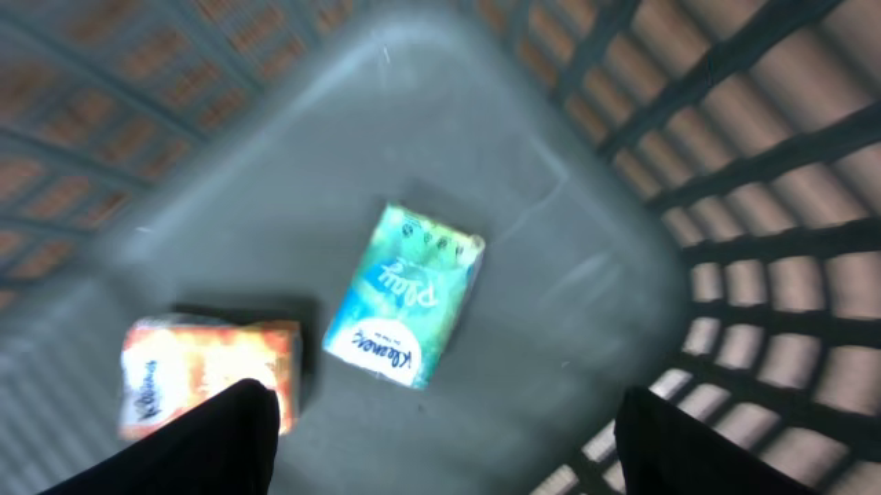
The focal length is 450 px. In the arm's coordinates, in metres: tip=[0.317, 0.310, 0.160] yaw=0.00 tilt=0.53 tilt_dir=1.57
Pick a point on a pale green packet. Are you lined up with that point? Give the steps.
Pale green packet: pixel (390, 330)
Spot straight below the gripper: (439, 341)
Offset right in the image ≈ -0.022 m
Offset up in the image ≈ 0.004 m
Image right, in the arm's axes = (cos(yaw), sin(yaw)) = (cos(0.00), sin(0.00)) = (1.000, 0.000)
Image up, in the arm's axes = (-sin(yaw), cos(yaw)) = (0.000, 1.000)
Move = offset right × image right + offset up × image up = -0.022 × (1.000, 0.000) + 0.004 × (0.000, 1.000) = (-0.022, 0.004) m
Target = tip + move = (0.317, 0.310) + (-0.022, 0.004) = (0.295, 0.314) m
Distance to move = √((-0.022)² + 0.004²) = 0.022 m
Lined up (within 0.02 m)? 0.022 ≥ 0.02, so no
